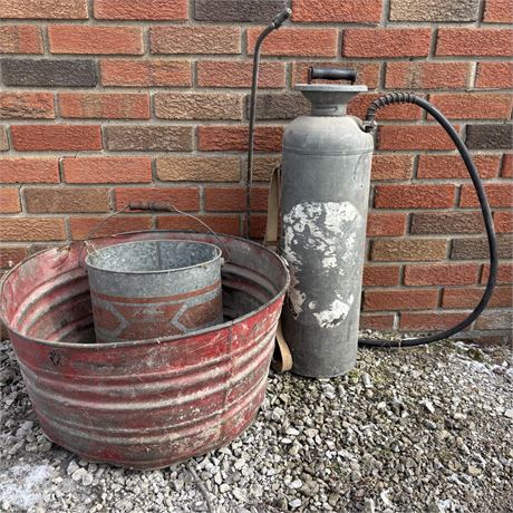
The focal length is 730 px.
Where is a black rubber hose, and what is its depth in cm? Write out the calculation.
Location: (483, 209)
Edge pixels: (425, 99), (456, 331)
Size in pixels = √((456 − 425)² + (331 − 99)²) = 234 px
Real size ≈ 45.9 cm
Distance = focal length × real size ÷ size in pixels = 730 × 45.9 ÷ 234 = 143.2 cm
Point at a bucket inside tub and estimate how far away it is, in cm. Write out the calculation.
Location: (154, 289)
Edge pixels: (92, 297), (220, 281)
Size in pixels = √((220 − 92)² + (297 − 281)²) = 129 px
Real size ≈ 23.7 cm
Distance = focal length × real size ÷ size in pixels = 730 × 23.7 ÷ 129 = 134.1 cm
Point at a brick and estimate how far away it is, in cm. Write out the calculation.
Location: (95, 39)
Edge pixels: (48, 38), (142, 40)
Size in pixels = √((142 − 48)² + (40 − 38)²) = 94 px
Real size ≈ 18.5 cm
Distance = focal length × real size ÷ size in pixels = 730 × 18.5 ÷ 94 = 143.7 cm
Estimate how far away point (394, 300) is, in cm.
167.8
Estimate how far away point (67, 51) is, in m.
1.45
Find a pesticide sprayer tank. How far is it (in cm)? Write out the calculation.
Location: (325, 229)
Edge pixels: (320, 376), (329, 70)
Size in pixels = √((329 − 320)² + (376 − 70)²) = 306 px
Real size ≈ 59.6 cm
Distance = focal length × real size ÷ size in pixels = 730 × 59.6 ÷ 306 = 142.2 cm
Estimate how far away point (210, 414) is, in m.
1.25
